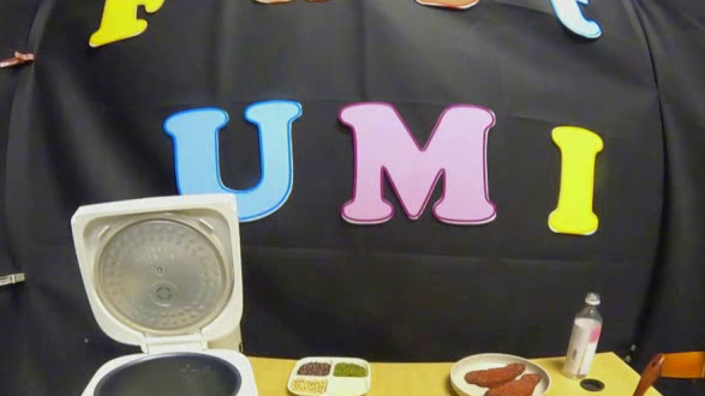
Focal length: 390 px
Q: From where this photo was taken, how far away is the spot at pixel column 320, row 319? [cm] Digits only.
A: 81.4
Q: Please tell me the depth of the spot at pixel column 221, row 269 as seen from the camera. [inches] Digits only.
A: 20.2
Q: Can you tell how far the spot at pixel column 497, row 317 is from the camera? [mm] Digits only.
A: 810
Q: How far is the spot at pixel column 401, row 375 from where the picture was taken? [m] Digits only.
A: 0.698
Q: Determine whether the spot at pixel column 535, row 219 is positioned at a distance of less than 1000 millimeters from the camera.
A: yes
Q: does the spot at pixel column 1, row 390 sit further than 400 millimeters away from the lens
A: yes
